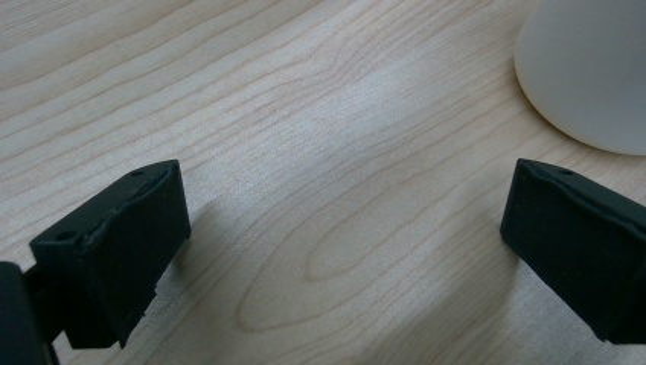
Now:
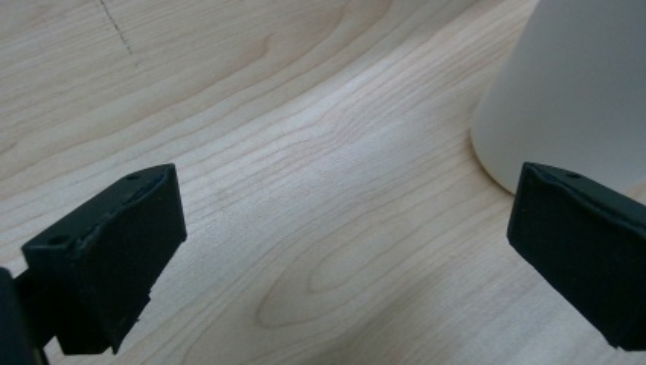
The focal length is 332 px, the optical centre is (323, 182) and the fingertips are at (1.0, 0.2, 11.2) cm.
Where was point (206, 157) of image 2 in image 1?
[164, 105]
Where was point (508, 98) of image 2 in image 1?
out of view
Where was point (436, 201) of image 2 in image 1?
[473, 152]
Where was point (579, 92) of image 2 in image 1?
out of view
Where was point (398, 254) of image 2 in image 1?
[427, 224]
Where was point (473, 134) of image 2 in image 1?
[517, 65]
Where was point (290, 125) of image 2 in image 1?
[274, 61]
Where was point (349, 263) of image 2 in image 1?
[361, 239]
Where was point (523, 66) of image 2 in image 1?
out of view
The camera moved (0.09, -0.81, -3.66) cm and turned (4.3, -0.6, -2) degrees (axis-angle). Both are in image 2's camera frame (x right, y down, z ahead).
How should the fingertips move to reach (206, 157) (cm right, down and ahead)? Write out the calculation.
Same point in image 1: (164, 105)
Lens distortion: small
Without the rotation = (164, 105) rotated by (-4.3, 0.6, 2) degrees = (173, 126)
Shift in x = 173 - 206 = -33 px
Pixels from centre = 173 - 323 = -150 px
Depth = (focal length * move right - pixels from centre * move ahead) / shift = (332 * 0.09 - (-150) * (-3.66)) / (-33) = (29.88 - 549) / (-33) = -519.12 / (-33) = 15.7 cm
Right of the camera = (x - centre x) * depth / focal length = (206 - 323) * 15.7 / 332 = -5.5 cm
Down from the camera = (y - centre y) * depth / focal length = (157 - 182) * 15.7 / 332 = -1.2 cm
Offset = (right, down, depth) - fingertips = (-5.5, -1.2, 15.7) - (1.0, 0.2, 11.2) = (-6.5, -1.4, 4.5) cm
Between the fingers? no
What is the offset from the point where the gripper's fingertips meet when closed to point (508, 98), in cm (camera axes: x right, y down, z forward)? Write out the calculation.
Same point in image 1: out of view, so can't triangulate
Depth by eye ~ 12.8 cm
Right of the camera = (x - centre x) * depth / focal length = (508 - 323) * 12.8 / 332 = 7.1 cm
Down from the camera = (y - centre y) * depth / focal length = (98 - 182) * 12.8 / 332 = -3.2 cm
Offset = (right, down, depth) - fingertips = (7.1, -3.2, 12.8) - (1.0, 0.2, 11.2) = (6.1, -3.4, 1.6) cm
Between the fingers? no
